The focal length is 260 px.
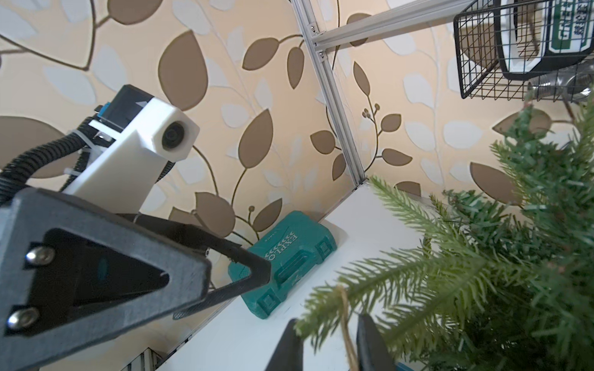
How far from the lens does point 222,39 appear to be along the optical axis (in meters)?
0.611

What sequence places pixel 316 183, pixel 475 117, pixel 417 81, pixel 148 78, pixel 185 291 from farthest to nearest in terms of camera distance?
pixel 316 183, pixel 148 78, pixel 417 81, pixel 475 117, pixel 185 291

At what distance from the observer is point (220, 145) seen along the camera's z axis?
65.2cm

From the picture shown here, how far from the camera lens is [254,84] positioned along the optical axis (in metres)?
0.664

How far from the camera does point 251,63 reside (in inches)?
25.65

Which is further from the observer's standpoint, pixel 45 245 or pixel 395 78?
pixel 395 78

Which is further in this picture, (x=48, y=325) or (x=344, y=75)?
(x=344, y=75)

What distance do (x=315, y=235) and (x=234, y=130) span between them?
319 mm

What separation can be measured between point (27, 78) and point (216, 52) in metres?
0.317

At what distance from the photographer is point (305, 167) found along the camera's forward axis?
78.8 centimetres

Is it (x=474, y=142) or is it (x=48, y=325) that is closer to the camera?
(x=48, y=325)

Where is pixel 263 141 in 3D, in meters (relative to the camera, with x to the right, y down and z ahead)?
(-0.084, -0.110, 0.705)

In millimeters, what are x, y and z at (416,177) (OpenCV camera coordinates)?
(318, -19, 651)

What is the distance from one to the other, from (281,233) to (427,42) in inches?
21.33

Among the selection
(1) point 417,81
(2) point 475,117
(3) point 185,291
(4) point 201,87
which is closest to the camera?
(3) point 185,291

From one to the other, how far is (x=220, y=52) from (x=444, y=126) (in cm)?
51.9

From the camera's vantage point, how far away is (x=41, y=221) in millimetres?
115

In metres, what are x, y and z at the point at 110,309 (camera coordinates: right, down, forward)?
(-0.079, 0.050, 0.120)

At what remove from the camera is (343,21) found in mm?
606

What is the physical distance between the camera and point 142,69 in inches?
21.59

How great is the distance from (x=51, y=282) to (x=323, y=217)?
0.768 metres

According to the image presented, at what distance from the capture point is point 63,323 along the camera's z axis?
0.404ft

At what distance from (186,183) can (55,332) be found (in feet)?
1.769
